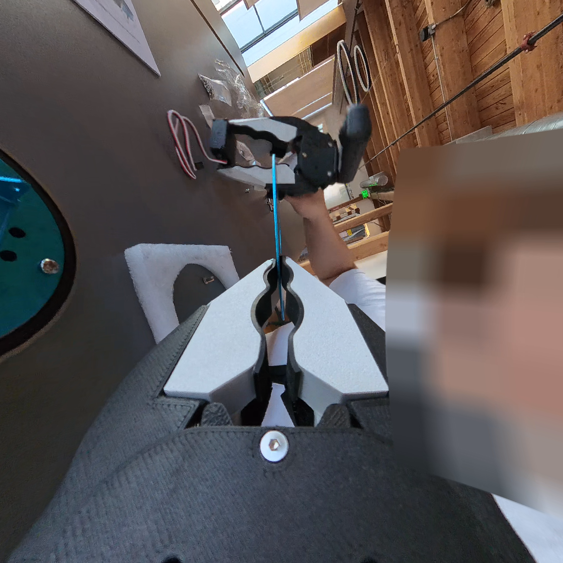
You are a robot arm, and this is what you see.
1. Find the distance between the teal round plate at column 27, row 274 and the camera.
8.5 cm
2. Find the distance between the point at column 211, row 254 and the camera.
21.9 cm
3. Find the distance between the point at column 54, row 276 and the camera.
9.3 cm
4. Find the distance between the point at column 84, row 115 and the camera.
15.4 cm
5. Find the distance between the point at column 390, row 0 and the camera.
375.4 cm
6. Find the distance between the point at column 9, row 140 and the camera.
11.0 cm
